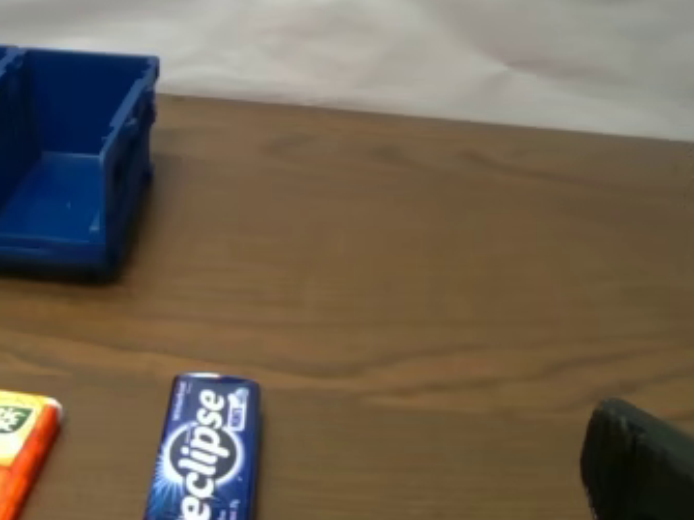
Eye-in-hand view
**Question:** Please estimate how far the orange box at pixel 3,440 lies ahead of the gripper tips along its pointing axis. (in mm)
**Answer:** 115 millimetres.

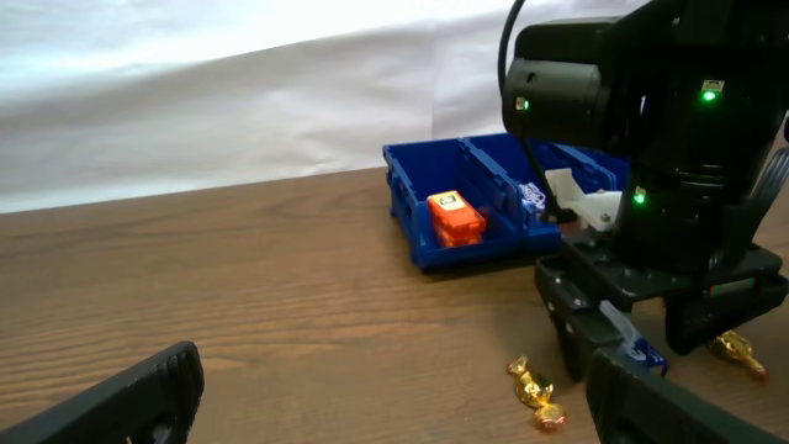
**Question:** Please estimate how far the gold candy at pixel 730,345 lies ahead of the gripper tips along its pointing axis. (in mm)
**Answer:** 166 millimetres.

